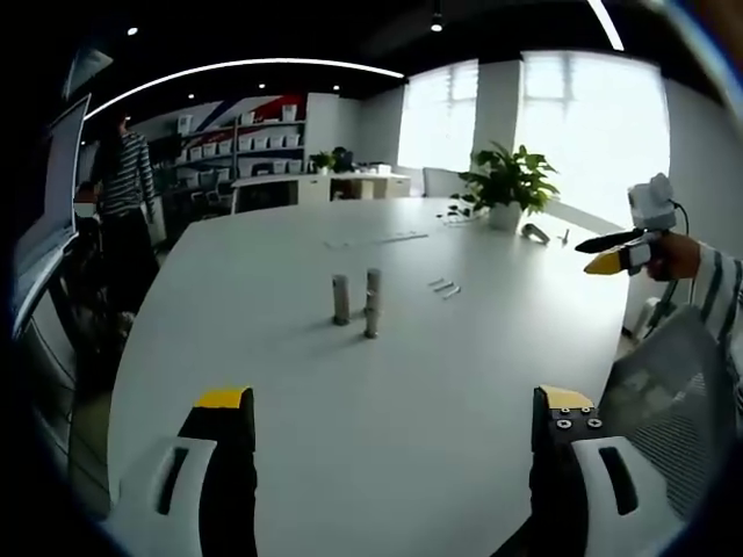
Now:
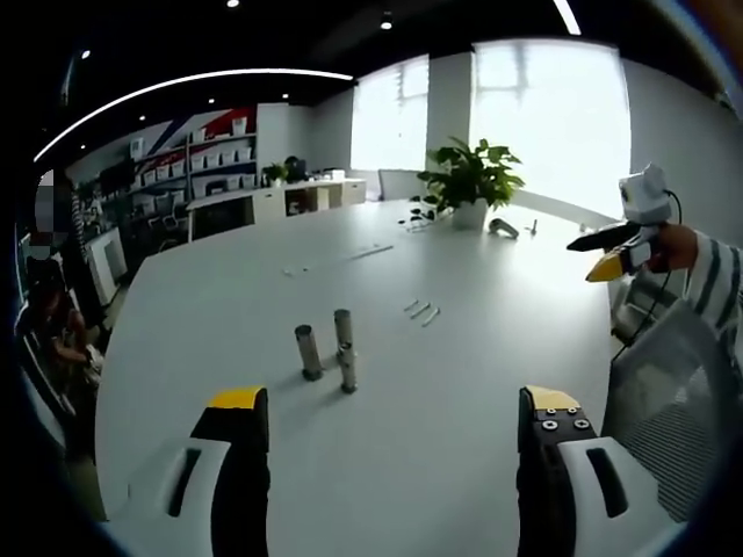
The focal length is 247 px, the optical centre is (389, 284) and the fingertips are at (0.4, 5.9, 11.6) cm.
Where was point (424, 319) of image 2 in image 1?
[445, 294]
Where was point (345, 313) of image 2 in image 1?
[377, 272]
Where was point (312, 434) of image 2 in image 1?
[332, 366]
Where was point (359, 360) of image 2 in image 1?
[383, 317]
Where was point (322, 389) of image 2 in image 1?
[347, 332]
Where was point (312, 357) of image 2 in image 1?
[343, 307]
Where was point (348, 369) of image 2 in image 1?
[372, 314]
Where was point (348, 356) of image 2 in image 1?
[374, 302]
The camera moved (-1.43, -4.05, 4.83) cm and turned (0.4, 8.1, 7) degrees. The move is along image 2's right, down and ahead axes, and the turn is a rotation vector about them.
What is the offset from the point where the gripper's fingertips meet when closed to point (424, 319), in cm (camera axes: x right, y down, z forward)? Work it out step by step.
In image 1: (445, 294)
Lens distortion: small
Without the rotation = (445, 294) rotated by (-0.4, -8.1, -7) degrees = (410, 291)
Shift in y = 291 - 319 = -28 px
Pixels from centre = 291 - 284 = 7 px
Depth = (focal length * move down - pixels from centre * move ahead) / shift = (247 * (-4.05) - 7 * 4.83) / (-28) = (-1000.35 - 33.81) / (-28) = -1034.16 / (-28) = 36.9 cm
Right of the camera = (x - centre x) * depth / focal length = (424 - 389) * 36.9 / 247 = 5.2 cm
Down from the camera = (y - centre y) * depth / focal length = (319 - 284) * 36.9 / 247 = 5.2 cm
Offset = (right, down, depth) - fingertips = (5.2, 5.2, 36.9) - (0.4, 5.9, 11.6) = (4.8, -0.7, 25.3) cm
Between the fingers? no
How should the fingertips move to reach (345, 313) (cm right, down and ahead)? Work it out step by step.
In image 1: (377, 272)
Lens distortion: small
Without the rotation = (377, 272) rotated by (-0.4, -8.1, -7) degrees = (340, 277)
Shift in y = 277 - 313 = -36 px
Pixels from centre = 277 - 284 = -7 px
Depth = (focal length * move down - pixels from centre * move ahead) / shift = (247 * (-4.05) - (-7) * 4.83) / (-36) = (-1000.35 - (-33.81)) / (-36) = -966.54 / (-36) = 26.8 cm
Right of the camera = (x - centre x) * depth / focal length = (345 - 389) * 26.8 / 247 = -4.8 cm
Down from the camera = (y - centre y) * depth / focal length = (313 - 284) * 26.8 / 247 = 3.1 cm
Offset = (right, down, depth) - fingertips = (-4.8, 3.1, 26.8) - (0.4, 5.9, 11.6) = (-5.2, -2.8, 15.2) cm
Between the fingers? no
